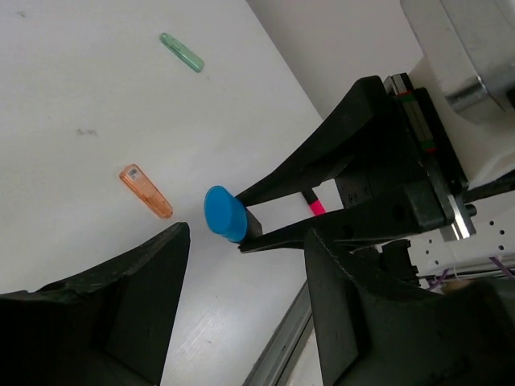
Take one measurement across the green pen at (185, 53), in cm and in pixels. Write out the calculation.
Physical span ≈ 8.7 cm
Edges: (161, 34), (202, 68)
Span in the image = √((202 − 161)² + (68 − 34)²) = 53 px
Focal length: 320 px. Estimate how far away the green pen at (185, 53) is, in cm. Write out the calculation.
Depth = focal length × physical span ÷ span in the image = 320 × 8.7 ÷ 53 = 52.5 cm
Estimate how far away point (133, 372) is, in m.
0.085
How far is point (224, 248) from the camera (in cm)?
47.6
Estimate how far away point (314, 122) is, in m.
0.787
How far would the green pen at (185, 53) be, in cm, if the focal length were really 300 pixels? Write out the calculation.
Depth = focal length × physical span ÷ span in the image = 300 × 8.7 ÷ 53 = 49.2 cm
